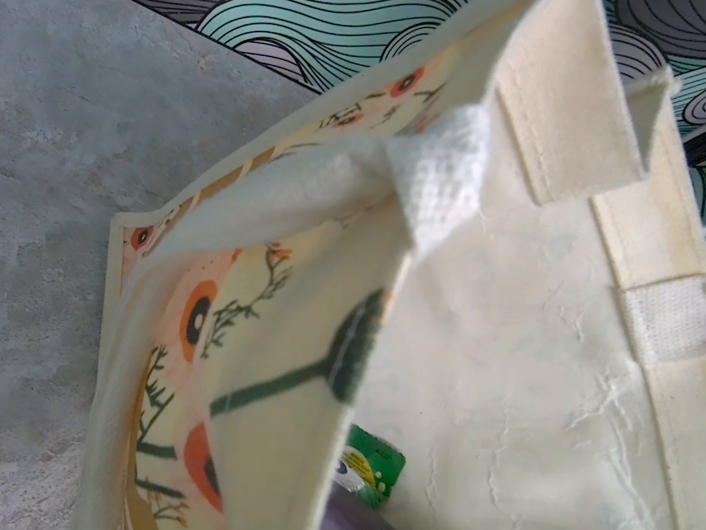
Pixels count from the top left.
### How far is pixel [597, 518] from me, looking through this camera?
27.6 centimeters or so.

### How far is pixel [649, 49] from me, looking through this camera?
70.4 centimeters or so.

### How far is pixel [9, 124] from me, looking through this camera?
31.2 centimeters or so.

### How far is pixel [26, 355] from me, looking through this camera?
26.1 centimeters or so.

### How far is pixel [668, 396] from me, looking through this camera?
27.0 centimeters or so.

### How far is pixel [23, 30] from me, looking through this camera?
35.1 centimeters or so.

